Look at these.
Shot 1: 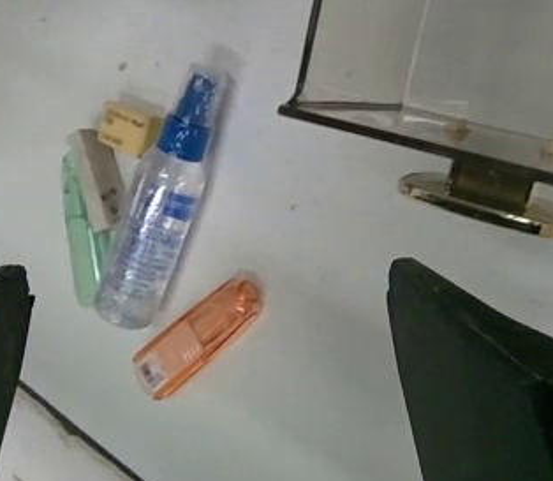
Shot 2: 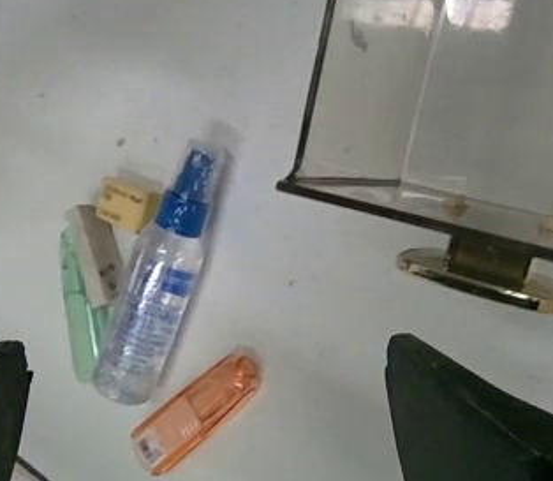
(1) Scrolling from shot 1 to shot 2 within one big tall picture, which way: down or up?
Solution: Up.
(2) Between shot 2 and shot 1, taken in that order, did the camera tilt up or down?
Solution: Down.
